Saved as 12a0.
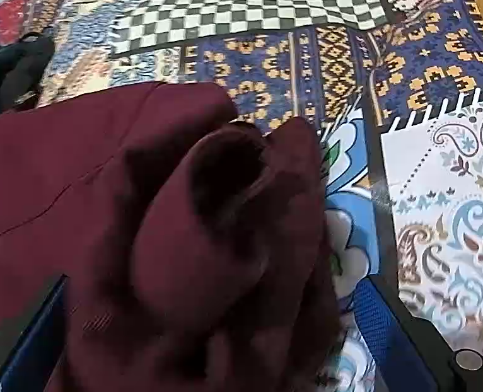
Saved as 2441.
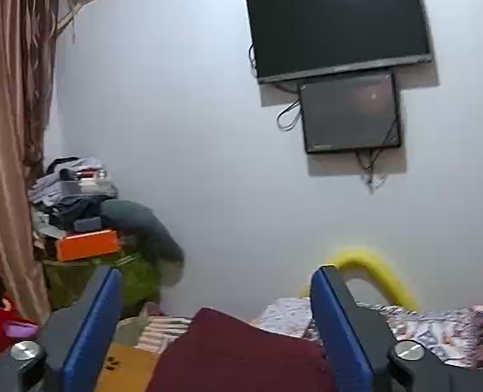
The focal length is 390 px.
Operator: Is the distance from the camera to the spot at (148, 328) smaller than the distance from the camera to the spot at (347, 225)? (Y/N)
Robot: Y
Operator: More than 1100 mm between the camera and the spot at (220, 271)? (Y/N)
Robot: Y
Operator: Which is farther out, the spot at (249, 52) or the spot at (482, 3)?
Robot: the spot at (249, 52)
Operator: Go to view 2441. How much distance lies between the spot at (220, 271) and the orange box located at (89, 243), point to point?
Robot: about 642 mm
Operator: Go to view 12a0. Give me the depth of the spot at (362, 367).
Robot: about 133 mm
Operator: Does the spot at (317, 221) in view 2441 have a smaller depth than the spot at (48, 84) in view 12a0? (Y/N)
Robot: N
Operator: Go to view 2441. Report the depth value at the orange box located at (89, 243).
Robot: about 1535 mm
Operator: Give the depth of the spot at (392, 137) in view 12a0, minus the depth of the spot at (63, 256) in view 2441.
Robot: -1301 mm
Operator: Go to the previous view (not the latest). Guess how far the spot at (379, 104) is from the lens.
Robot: about 213 mm
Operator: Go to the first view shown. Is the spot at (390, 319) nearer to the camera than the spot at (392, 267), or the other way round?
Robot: the spot at (390, 319)
